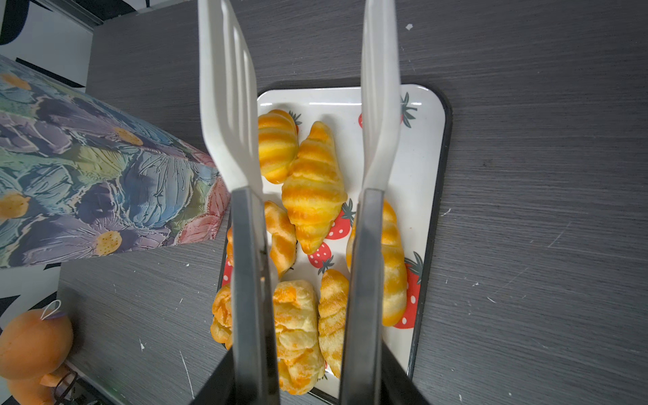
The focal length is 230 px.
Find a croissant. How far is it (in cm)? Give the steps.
Pixel: (314, 194)
Edges: (288, 176), (344, 202)
Size in pixels = √((344 - 288)² + (202 - 176)²) = 62 px
Actual size ≈ 7.3 cm
Distance = focal length · actual size / size in pixels = 230 · 7.3 / 62 = 27.1 cm
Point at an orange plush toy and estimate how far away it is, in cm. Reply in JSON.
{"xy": [46, 370], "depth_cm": 44.7}
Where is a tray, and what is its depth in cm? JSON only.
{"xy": [334, 106], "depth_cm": 29.6}
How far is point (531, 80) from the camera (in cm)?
22.2
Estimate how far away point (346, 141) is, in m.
0.29
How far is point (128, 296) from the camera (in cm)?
43.4
